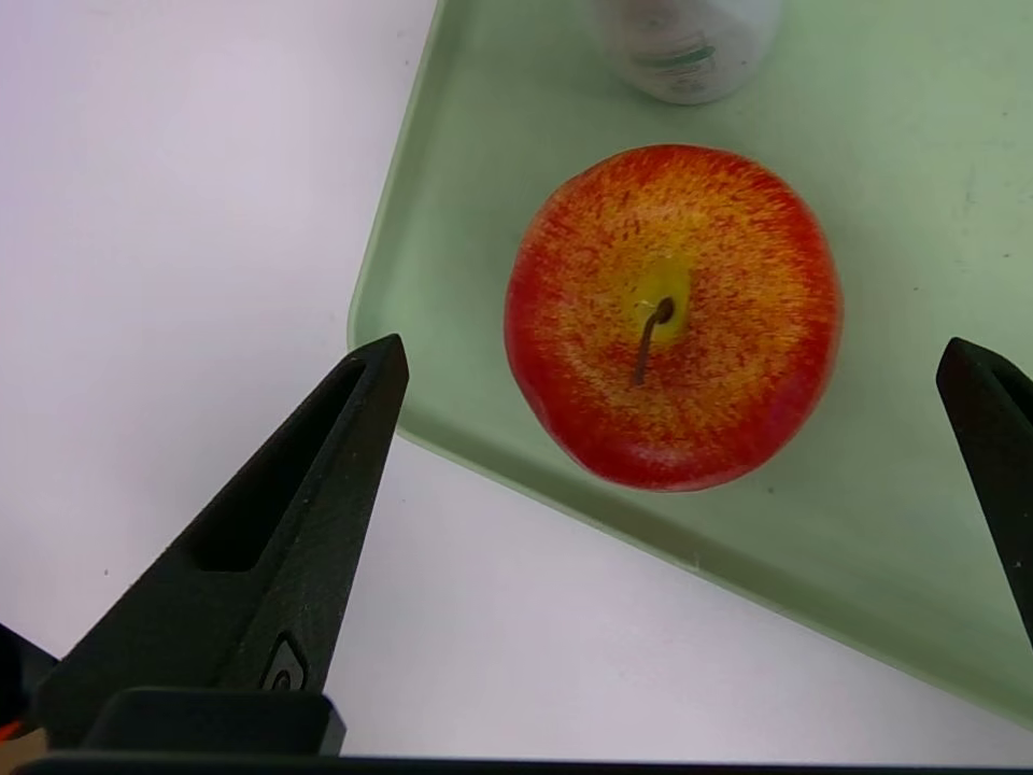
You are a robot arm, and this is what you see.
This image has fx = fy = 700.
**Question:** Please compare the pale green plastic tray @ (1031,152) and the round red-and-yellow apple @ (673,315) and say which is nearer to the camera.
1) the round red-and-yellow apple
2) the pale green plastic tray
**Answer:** 1

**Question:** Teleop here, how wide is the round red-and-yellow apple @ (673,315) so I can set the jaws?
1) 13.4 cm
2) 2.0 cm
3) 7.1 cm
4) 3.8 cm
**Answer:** 3

